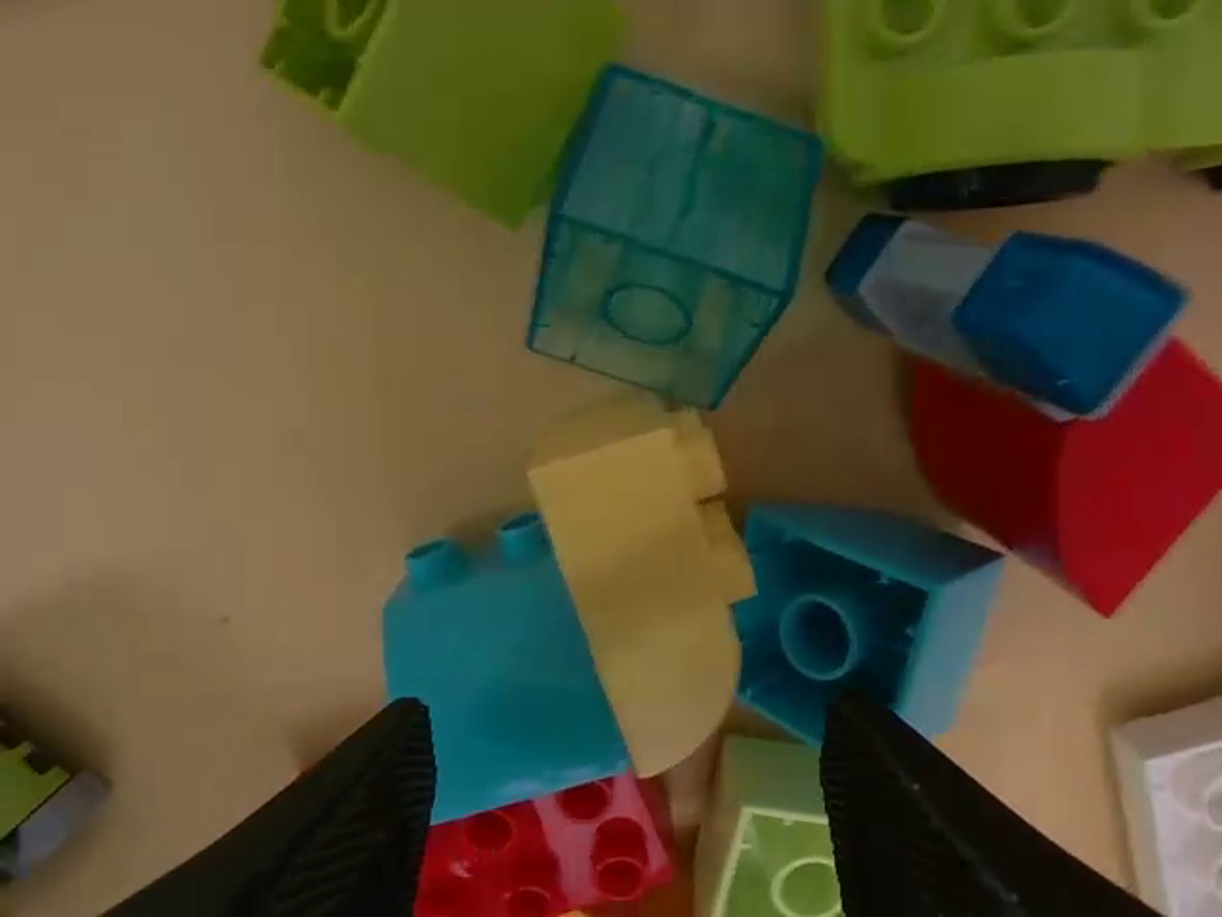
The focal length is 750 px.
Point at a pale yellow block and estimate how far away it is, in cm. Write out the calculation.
Position in the image: (644, 583)
Edges: (577, 608), (744, 547)
Apparent size = √((744 − 577)² + (608 − 547)²) = 178 px
True size ≈ 2.6 cm
Distance = focal length × true size ÷ apparent size = 750 × 2.6 ÷ 178 = 11.0 cm
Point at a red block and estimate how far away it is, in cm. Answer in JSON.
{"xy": [537, 849], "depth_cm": 12.1}
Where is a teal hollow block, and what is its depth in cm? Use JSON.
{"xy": [860, 612], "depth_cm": 11.4}
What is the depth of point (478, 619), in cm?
11.4
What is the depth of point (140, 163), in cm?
11.8
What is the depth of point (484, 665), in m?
0.11
